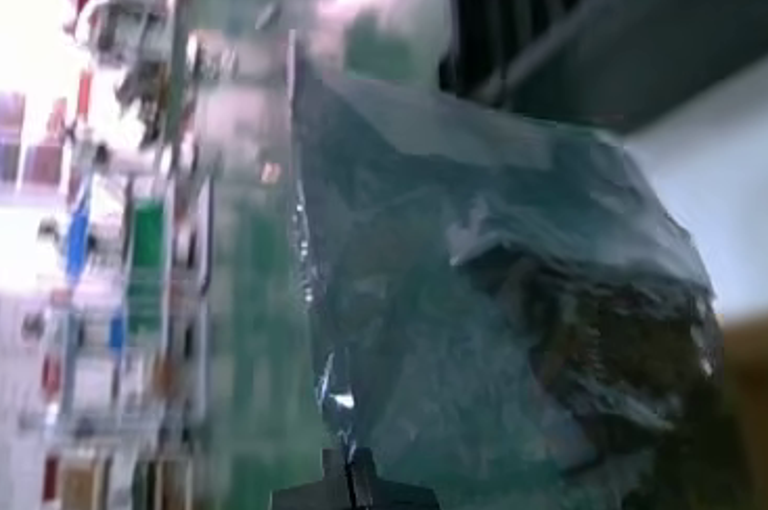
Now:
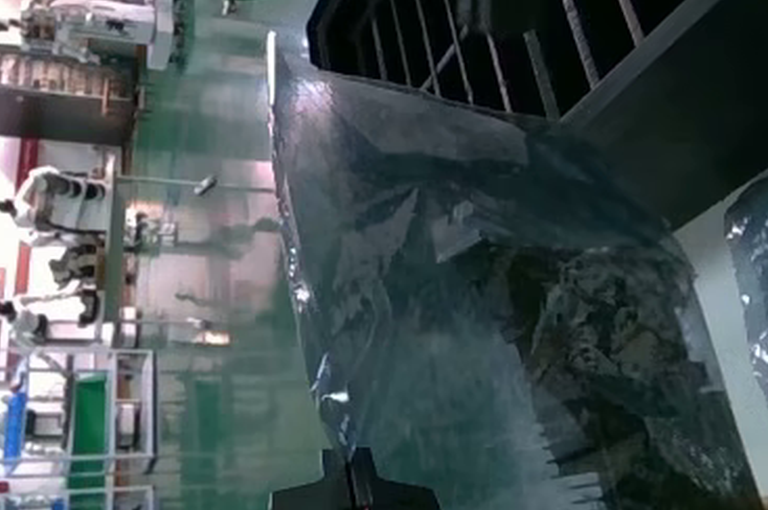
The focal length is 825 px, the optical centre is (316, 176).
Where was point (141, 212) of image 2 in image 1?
[201, 43]
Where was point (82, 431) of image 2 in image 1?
[141, 250]
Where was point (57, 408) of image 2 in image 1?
[117, 229]
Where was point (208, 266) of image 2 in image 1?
[266, 101]
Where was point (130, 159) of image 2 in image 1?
out of view
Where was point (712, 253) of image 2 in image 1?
out of view
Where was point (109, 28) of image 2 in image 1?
out of view
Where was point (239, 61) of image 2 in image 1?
out of view
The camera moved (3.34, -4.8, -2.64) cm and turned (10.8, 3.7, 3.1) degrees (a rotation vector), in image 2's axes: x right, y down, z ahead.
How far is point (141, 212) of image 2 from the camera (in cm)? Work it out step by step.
Same point in image 1: (201, 43)
Lens distortion: small
With the camera's turn undone = (201, 43) rotated by (-10.8, -3.7, -3.1) degrees = (145, 207)
Disparity in y = 207 − 212 = -5 px, too small to triangulate
Estimated depth ≈ 695.2 cm
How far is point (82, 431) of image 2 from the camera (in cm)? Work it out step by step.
Same point in image 1: (141, 250)
Lens distortion: small
With the camera's turn undone = (141, 250) rotated by (-10.8, -3.7, -3.1) degrees = (86, 426)
Disparity in y = 426 − 431 = -5 px, too small to triangulate
Estimated depth ≈ 598.8 cm
